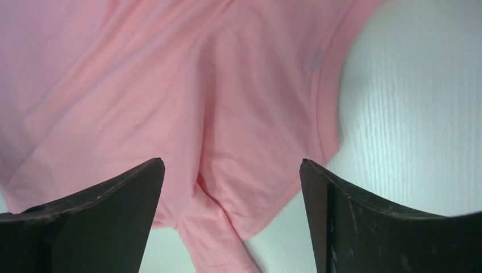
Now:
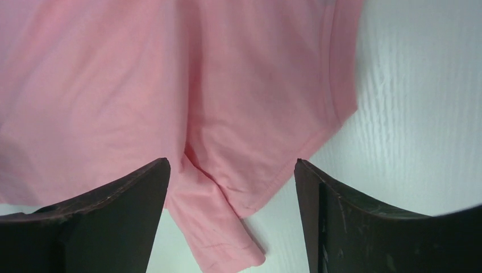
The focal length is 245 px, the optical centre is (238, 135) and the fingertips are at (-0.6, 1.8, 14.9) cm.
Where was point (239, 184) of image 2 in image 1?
[242, 209]
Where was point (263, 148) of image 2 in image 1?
[263, 178]
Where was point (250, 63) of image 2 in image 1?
[254, 110]
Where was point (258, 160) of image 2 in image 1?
[258, 188]
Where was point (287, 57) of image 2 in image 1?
[283, 106]
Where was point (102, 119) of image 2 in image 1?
[125, 148]
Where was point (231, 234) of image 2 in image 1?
[233, 255]
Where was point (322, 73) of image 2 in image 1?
[311, 119]
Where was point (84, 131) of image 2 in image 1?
[108, 158]
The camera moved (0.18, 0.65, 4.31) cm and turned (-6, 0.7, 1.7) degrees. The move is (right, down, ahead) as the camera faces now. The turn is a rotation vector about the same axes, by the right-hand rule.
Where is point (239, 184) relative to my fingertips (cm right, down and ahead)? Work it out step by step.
In image 1: (242, 209)
Lens distortion: small
Corrected for the turn = (242, 209) rotated by (6, -0.7, -1.7) degrees = (241, 182)
Parallax in x = 241 − 239 = 2 px, too small to triangulate
Depth by eye ≈ 23.2 cm
Right of the camera = (x − centre x) × depth ÷ focal length = (239 − 238) × 23.2 ÷ 245 = 0.1 cm
Down from the camera = (y − centre y) × depth ÷ focal length = (184 − 135) × 23.2 ÷ 245 = 4.6 cm
Offset = (right, down, depth) − fingertips = (0.1, 4.6, 23.2) − (-0.6, 1.8, 14.9) = (0.7, 2.8, 8.3) cm
Is that point where the fingertips would close? no
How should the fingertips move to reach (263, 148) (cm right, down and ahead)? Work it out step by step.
In image 1: (263, 178)
Lens distortion: small
Corrected for the turn = (263, 178) rotated by (6, -0.7, -1.7) degrees = (261, 151)
Parallax in y = 151 − 148 = 3 px, too small to triangulate
Depth by eye ≈ 21.0 cm
Right of the camera = (x − centre x) × depth ÷ focal length = (263 − 238) × 21.0 ÷ 245 = 2.1 cm
Down from the camera = (y − centre y) × depth ÷ focal length = (148 − 135) × 21.0 ÷ 245 = 1.1 cm
Offset = (right, down, depth) − fingertips = (2.1, 1.1, 21.0) − (-0.6, 1.8, 14.9) = (2.7, -0.7, 6.1) cm
Is that point where the fingertips would close? no
